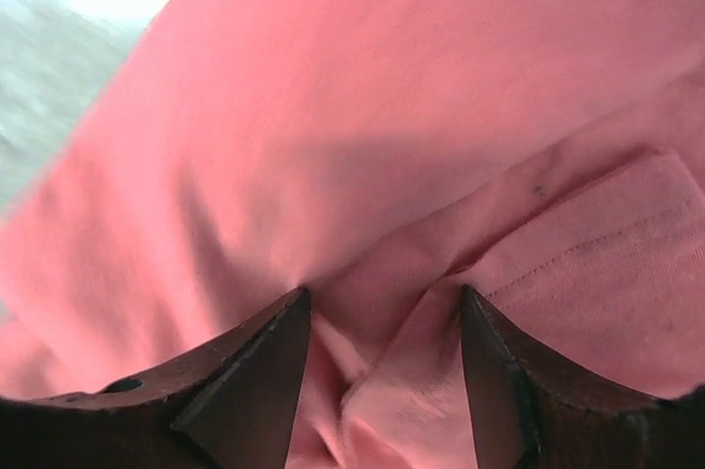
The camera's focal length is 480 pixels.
> What forward advance puts the fingertips level with the pink shirt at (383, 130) (cm)? Return JSON.
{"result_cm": 2.5}
> Is the pointing axis of your fingers within 2.6 cm of the pink shirt? Return JSON.
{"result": false}
